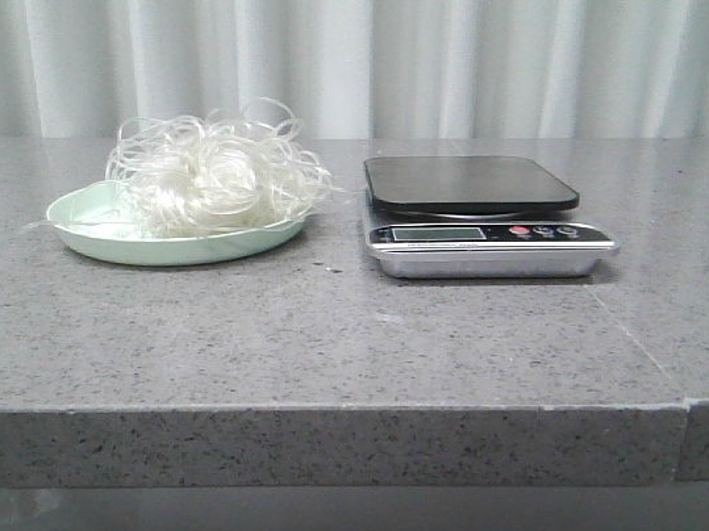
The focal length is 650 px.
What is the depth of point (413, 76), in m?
0.887
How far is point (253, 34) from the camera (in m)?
0.799
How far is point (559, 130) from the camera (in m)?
0.843
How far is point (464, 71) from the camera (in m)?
0.818
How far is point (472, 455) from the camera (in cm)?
26.6
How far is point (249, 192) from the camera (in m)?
0.386
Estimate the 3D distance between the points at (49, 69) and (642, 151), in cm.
77.0
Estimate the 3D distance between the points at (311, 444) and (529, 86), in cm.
75.9
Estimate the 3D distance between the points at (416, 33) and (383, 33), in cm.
4.5
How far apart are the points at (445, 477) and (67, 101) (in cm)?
77.4
